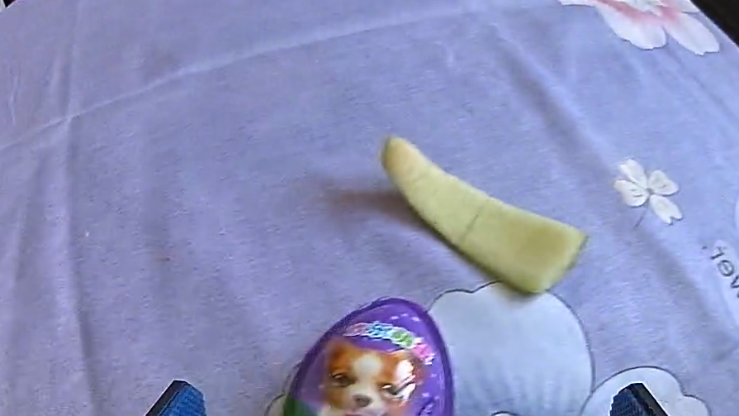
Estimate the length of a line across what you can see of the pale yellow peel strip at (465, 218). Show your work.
Actual size ≈ 7.8 cm
Endpoints: (388, 178), (567, 271)
Size in the image = √((567 − 388)² + (271 − 178)²) = 202 px
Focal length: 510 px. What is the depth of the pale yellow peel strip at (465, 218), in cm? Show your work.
Distance = focal length × actual size ÷ size in the image = 510 × 7.8 ÷ 202 = 19.7 cm
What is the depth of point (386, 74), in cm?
25.2
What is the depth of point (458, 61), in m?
0.263
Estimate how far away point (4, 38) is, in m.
0.264
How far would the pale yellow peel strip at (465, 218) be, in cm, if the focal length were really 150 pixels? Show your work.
Distance = focal length × actual size ÷ size in the image = 150 × 7.8 ÷ 202 = 5.8 cm
